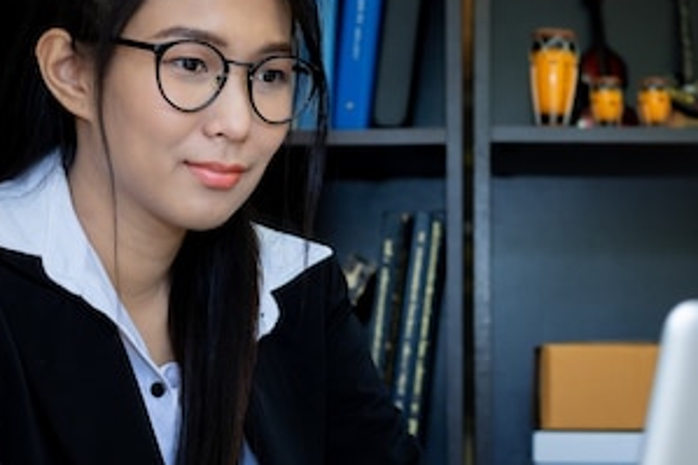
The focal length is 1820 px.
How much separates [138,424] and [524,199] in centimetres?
125

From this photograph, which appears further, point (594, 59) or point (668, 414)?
point (594, 59)

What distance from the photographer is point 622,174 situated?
8.96ft

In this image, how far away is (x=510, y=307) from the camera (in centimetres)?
274

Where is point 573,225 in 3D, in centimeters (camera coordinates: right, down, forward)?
(34, -1, 274)

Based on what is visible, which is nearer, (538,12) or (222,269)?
(222,269)

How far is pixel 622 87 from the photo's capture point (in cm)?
255

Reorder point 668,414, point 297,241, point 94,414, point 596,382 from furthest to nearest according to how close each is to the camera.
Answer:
1. point 596,382
2. point 297,241
3. point 94,414
4. point 668,414

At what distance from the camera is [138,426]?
1.60 metres

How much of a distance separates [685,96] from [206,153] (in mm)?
1019

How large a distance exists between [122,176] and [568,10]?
1.19m

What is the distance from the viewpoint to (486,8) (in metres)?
2.40

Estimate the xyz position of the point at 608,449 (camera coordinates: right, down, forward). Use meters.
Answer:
(0.34, 0.29, 2.38)

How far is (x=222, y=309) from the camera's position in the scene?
1.78 m

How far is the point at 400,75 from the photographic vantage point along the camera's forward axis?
2431mm

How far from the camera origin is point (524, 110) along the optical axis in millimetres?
2740

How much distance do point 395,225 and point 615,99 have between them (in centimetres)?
35

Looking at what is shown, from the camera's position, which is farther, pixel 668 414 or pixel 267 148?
pixel 267 148

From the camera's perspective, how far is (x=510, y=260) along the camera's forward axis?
2.74 metres

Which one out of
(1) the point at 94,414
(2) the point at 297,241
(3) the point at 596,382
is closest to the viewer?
(1) the point at 94,414

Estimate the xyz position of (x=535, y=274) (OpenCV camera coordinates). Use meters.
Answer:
(0.28, 0.06, 2.75)

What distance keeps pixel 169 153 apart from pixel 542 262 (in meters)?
1.17

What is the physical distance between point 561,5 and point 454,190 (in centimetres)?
49
